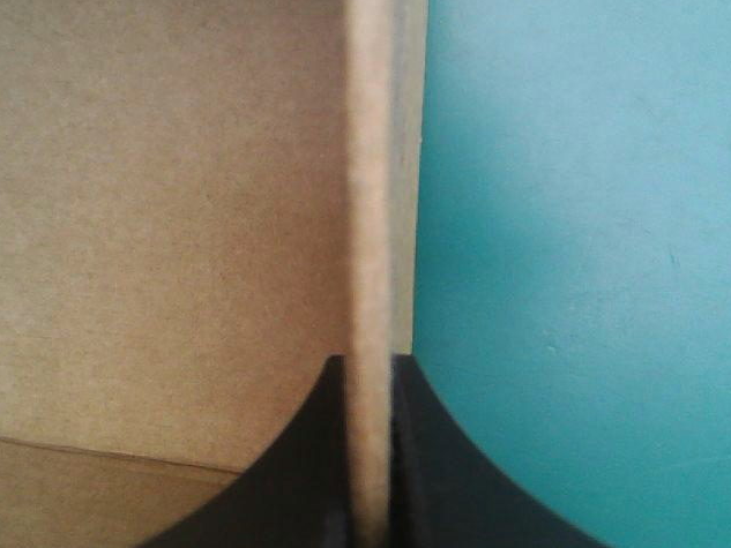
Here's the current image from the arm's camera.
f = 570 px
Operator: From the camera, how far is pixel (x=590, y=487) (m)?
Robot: approximately 0.205 m
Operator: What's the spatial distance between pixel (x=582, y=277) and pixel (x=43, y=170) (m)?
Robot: approximately 0.180 m
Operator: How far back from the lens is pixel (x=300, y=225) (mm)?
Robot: approximately 174 mm
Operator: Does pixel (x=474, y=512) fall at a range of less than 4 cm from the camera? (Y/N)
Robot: N
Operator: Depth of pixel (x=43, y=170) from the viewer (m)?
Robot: approximately 0.186 m
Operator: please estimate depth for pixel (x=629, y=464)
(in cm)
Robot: approximately 20.1 cm
